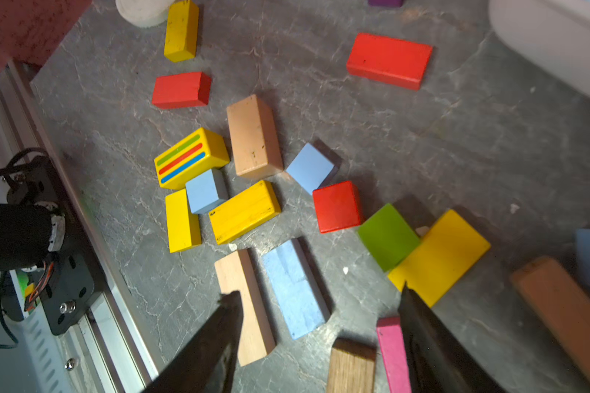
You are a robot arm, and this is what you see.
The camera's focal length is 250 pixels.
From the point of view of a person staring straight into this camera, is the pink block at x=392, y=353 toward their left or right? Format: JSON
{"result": "left"}
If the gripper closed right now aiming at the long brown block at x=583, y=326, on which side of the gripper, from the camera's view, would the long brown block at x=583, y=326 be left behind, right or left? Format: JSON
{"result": "right"}
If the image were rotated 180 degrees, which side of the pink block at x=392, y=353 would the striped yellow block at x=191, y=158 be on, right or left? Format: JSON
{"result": "right"}
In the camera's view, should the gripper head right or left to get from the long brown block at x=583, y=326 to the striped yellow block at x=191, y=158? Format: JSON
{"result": "left"}
